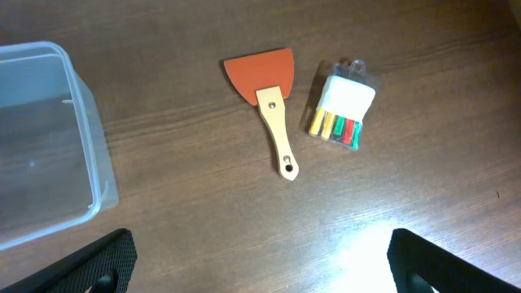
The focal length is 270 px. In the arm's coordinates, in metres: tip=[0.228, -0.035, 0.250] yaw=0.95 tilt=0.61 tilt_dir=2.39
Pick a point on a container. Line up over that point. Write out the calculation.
Container: pixel (59, 188)
Going straight down, the gripper lands at: (240, 206)
Error right in the picture: about -0.233 m
Error up in the picture: about 0.020 m
Picture right, in the arm's axes = (cos(yaw), sin(yaw)) = (cos(0.95), sin(0.95)) = (0.582, 0.813)
Picture up, in the arm's axes = (-sin(yaw), cos(yaw)) = (-0.813, 0.582)
Move = error right * picture right + error up * picture up = -0.233 * (0.582, 0.813) + 0.020 * (-0.813, 0.582) = (-0.152, -0.178) m
Target = tip + move = (0.228, -0.035) + (-0.152, -0.178) = (0.076, -0.213) m
Distance to move = sqrt((-0.152)^2 + (-0.178)^2) = 0.234 m
Already lined up (within 0.02 m)? 0.234 >= 0.02, so no
